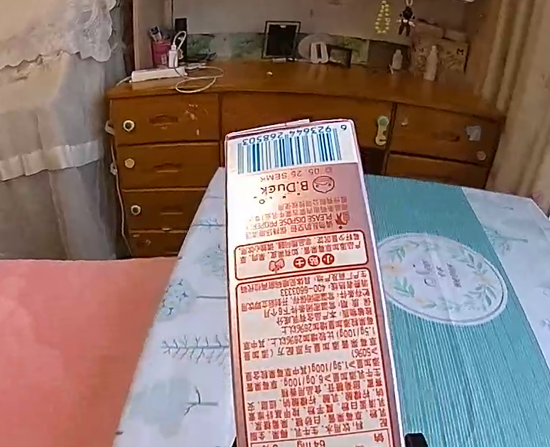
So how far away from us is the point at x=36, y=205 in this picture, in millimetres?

Close to 1295 millimetres.

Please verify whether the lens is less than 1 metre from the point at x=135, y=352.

Yes

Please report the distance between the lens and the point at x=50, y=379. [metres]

That's 0.567 metres.

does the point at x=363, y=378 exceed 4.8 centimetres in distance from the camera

Yes

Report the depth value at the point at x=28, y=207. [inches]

About 50.9 inches from the camera.

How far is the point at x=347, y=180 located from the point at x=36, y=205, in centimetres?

It comes to 142.7 centimetres.

